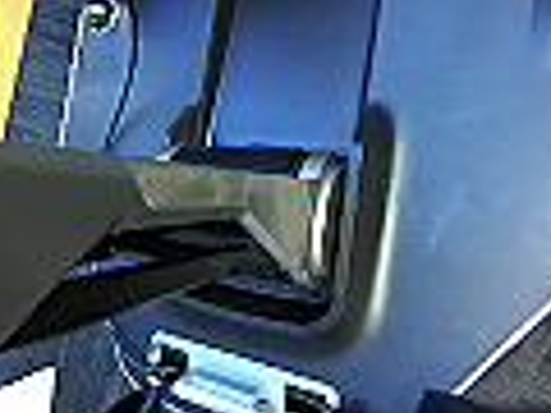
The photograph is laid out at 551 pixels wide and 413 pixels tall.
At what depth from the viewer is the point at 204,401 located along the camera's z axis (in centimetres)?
40.9

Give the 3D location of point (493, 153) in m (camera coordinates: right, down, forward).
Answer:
(0.185, -0.045, 0.371)

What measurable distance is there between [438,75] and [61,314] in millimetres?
374

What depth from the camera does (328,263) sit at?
1.201 ft

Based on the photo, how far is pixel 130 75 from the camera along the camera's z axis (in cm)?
51.9

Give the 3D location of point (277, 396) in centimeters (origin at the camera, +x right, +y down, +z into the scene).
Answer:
(0.2, 19.6, 41.1)

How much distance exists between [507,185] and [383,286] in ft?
0.438

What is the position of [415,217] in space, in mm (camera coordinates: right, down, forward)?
(126, 11, 385)

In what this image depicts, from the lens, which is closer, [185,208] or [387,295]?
[185,208]

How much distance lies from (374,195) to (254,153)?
120mm

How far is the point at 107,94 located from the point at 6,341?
469 millimetres

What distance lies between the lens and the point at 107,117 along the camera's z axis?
525 mm

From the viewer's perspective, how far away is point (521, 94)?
14.52 inches

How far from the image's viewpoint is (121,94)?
0.513 m

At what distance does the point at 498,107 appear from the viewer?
0.373 m

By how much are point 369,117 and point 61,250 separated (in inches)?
13.04

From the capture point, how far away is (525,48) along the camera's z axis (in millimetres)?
372

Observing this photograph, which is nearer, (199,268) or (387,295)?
(199,268)

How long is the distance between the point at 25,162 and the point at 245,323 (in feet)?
1.066

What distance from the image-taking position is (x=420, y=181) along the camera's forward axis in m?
0.387
